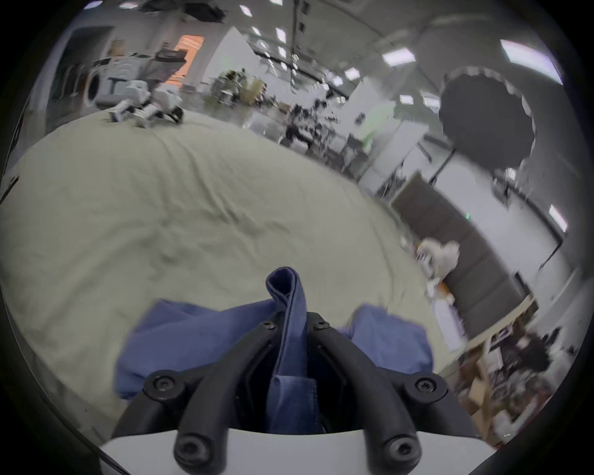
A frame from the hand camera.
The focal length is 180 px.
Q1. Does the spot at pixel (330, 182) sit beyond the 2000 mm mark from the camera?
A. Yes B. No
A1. B

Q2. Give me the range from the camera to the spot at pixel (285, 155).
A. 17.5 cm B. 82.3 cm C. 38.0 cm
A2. B

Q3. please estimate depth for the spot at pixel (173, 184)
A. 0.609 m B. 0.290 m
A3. B

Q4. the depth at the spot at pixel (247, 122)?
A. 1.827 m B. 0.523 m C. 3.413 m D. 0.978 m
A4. C

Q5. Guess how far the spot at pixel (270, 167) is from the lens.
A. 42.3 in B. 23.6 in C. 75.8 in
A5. B

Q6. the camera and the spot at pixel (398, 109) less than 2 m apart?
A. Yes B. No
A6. B

